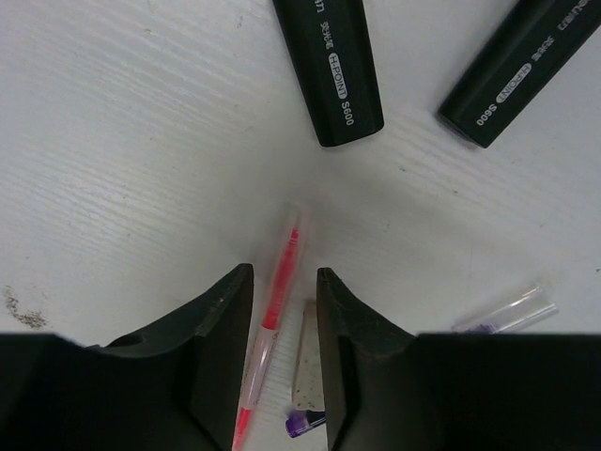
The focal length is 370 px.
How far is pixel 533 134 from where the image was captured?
141mm

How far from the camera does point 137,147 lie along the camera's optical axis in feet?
0.435

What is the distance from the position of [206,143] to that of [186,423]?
0.314ft

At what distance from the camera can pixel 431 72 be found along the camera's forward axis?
0.130 meters

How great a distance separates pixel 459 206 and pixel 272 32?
98 millimetres

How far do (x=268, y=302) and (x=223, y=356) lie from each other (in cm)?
6.9

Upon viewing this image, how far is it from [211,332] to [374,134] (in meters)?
0.094

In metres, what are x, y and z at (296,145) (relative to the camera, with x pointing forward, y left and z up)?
(0.137, 0.000, 0.032)

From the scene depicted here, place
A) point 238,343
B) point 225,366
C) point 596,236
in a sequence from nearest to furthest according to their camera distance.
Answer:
point 225,366, point 238,343, point 596,236

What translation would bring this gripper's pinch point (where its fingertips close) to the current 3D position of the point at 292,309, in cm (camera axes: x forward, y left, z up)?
(1.5, -0.4, -1.8)

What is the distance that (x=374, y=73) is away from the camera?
0.120 m

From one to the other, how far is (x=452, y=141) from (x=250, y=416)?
0.162 metres

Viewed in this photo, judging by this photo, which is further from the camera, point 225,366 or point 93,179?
point 93,179

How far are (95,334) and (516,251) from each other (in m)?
0.191

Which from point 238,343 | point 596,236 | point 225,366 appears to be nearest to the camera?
point 225,366

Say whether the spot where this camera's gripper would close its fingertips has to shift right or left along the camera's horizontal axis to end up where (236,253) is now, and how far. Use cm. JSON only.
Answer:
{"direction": "left", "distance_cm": 2.0}

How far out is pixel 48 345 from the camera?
0.034 metres

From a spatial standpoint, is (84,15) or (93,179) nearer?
(84,15)

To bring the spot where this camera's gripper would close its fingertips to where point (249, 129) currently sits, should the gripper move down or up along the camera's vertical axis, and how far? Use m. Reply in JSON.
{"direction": "up", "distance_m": 0.054}

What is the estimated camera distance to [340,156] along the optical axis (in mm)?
139

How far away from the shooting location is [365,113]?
123 mm

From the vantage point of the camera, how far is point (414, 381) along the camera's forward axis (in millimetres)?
39

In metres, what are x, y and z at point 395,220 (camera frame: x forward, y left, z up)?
(0.151, -0.041, 0.004)

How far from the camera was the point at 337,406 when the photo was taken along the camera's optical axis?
0.078 meters

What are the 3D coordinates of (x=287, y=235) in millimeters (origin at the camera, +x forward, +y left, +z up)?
(150, 4, -2)

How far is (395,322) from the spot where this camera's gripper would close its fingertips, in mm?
62

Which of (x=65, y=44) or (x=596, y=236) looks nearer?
(x=65, y=44)
